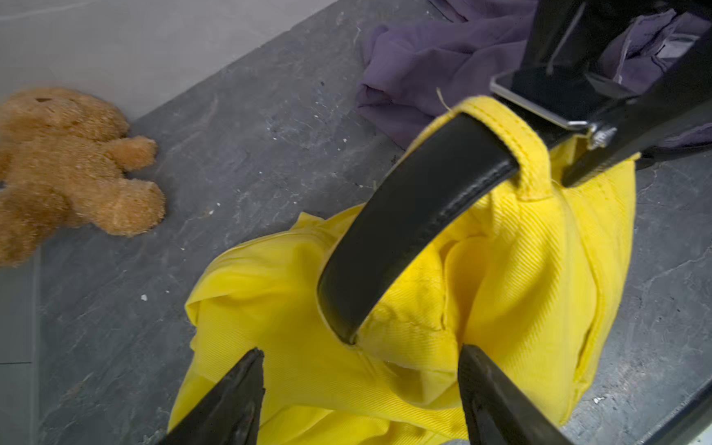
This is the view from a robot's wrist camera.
- Length of the straight line joining the spot at pixel <403, 308> and the spot at pixel <676, 338>? Give it in millimeters.
- I'd say 292 mm.
- Length of the straight line joining the spot at pixel <134, 164> and the spot at pixel <154, 233>? Give it in millimeters.
- I'd say 126 mm.
- Length of the straight line joining the spot at pixel <285, 56> and the spot at pixel <368, 334>? Give it in millimeters.
- I'd say 505 mm.
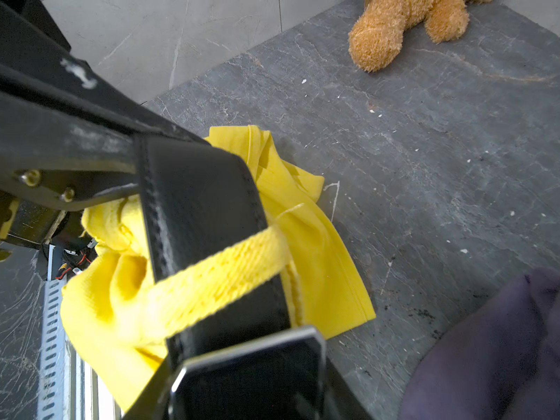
- Length of the straight line joining the spot at pixel <51, 372> and the spot at pixel <315, 66>? Give it in millimeters.
- I'd say 603 mm.
- Length of the straight line joining the spot at pixel <399, 146> and the spot at pixel <503, 210>? Give it in millimeters.
- I'd say 130 mm.
- Length of the straight line joining the spot at pixel <74, 242> and the spot at pixel <68, 106>? Give it in millimeters.
- I'd say 352 mm.
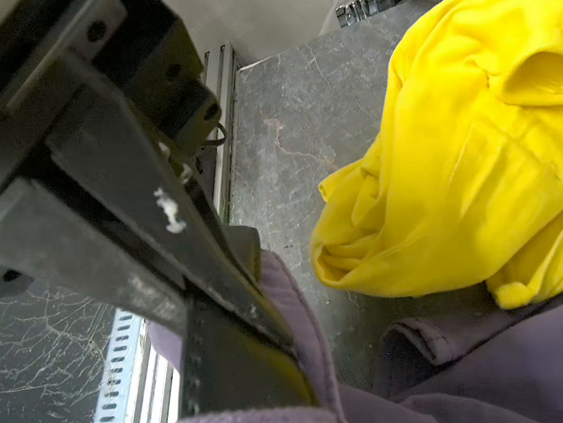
- Length of the straight line joining the spot at pixel <396, 368> and the spot at pixel <163, 308>? Give it in millimeters.
- I'd say 222 mm.
- Length of the straight line joining the spot at pixel <69, 324> and the spot at pixel <439, 283>? Give it in millimeters.
- I'd say 409 mm.
- Length of the straight line joining the spot at pixel <23, 375> and the spot at pixel <16, 418>? Give it in millimeters.
- I'd say 46 mm.
